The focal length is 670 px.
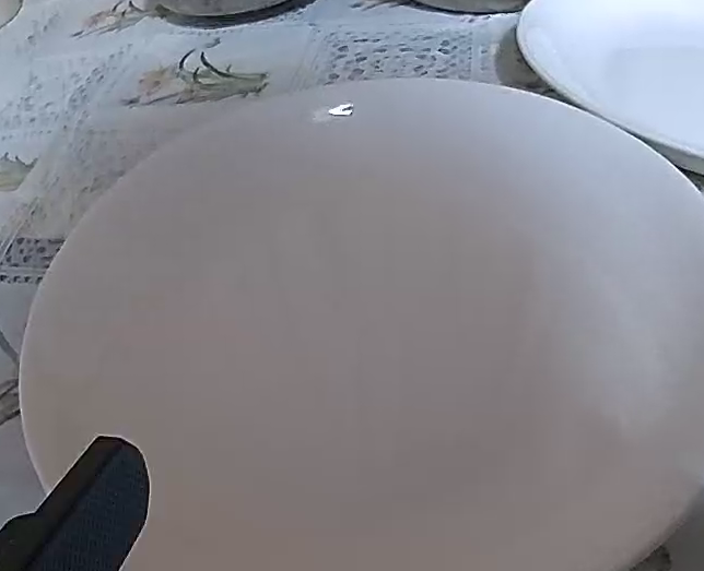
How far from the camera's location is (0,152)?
0.309 meters

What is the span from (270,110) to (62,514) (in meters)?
0.180

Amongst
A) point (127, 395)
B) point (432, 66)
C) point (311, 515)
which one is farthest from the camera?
point (432, 66)

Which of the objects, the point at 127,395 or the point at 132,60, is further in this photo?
the point at 132,60

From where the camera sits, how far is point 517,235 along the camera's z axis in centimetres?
21.6

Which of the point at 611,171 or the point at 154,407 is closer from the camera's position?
the point at 154,407

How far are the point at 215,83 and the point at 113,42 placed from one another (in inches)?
4.59

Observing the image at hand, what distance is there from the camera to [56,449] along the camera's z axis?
149 millimetres

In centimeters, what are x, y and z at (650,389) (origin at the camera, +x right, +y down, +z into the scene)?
(7.7, 2.8, 16.1)

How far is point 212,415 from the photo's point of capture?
7.16 inches

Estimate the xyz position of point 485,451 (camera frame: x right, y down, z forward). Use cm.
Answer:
(3.3, 4.2, 16.3)

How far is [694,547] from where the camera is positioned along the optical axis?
0.135m

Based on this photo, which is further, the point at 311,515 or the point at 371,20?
the point at 371,20

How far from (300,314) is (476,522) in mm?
84

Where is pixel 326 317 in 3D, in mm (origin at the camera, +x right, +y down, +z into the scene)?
(-8, 10, 202)

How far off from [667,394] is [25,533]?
14.3cm

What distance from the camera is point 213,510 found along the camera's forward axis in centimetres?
15.6

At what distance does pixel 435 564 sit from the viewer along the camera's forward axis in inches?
5.51

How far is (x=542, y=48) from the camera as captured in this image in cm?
26.3

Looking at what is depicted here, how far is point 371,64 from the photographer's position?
318 mm

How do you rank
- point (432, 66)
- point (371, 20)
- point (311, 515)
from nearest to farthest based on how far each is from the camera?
point (311, 515), point (432, 66), point (371, 20)

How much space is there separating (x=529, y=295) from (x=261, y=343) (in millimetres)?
81

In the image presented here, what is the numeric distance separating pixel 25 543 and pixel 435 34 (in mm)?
317
